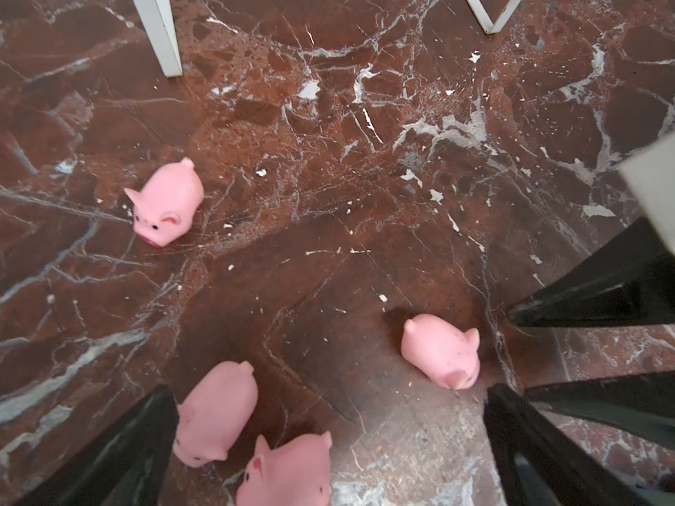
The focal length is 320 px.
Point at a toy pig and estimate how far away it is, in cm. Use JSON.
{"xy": [168, 199], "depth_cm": 18.0}
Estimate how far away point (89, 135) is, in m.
0.21
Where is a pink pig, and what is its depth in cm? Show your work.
Pixel: (440, 348)
Endpoints: (402, 340), (479, 364)
Size in the image = √((479 - 402)² + (364 - 340)²) = 81 px
Actual size ≈ 4.3 cm
Depth = focal length · actual size / size in the image = 320 · 4.3 / 81 = 17.0 cm
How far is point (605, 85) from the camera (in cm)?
29.8
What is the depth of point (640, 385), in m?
0.12
